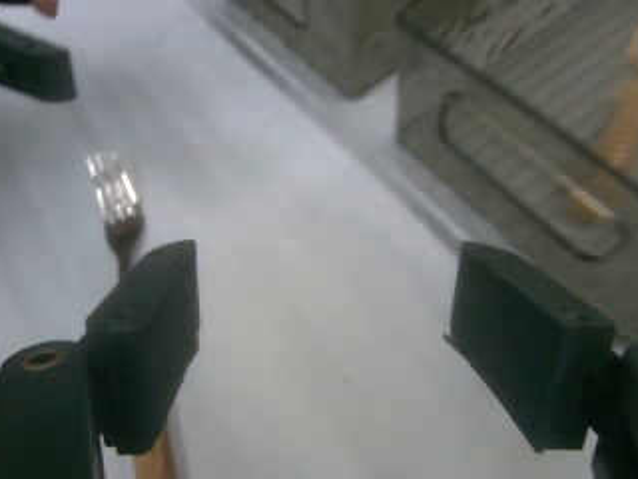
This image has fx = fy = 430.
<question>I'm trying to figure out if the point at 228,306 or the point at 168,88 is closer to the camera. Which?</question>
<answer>point at 228,306</answer>
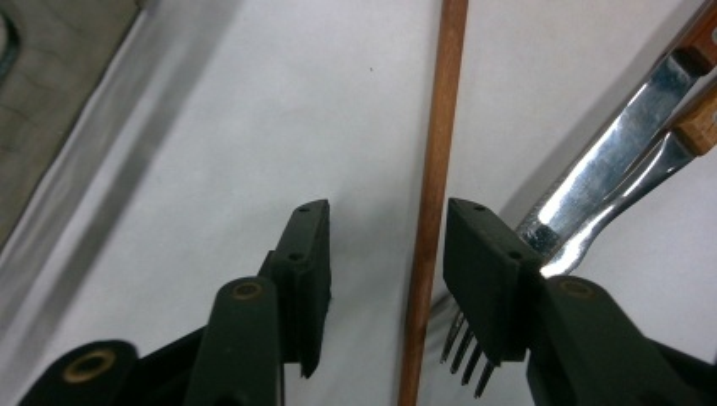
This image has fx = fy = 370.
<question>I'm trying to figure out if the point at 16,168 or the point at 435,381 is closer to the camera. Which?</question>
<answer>point at 16,168</answer>
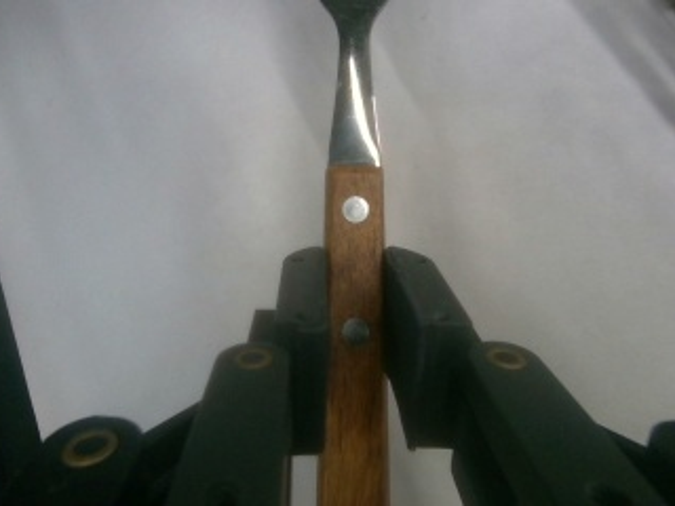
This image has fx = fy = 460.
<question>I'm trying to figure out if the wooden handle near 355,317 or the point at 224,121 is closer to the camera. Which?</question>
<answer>wooden handle near 355,317</answer>
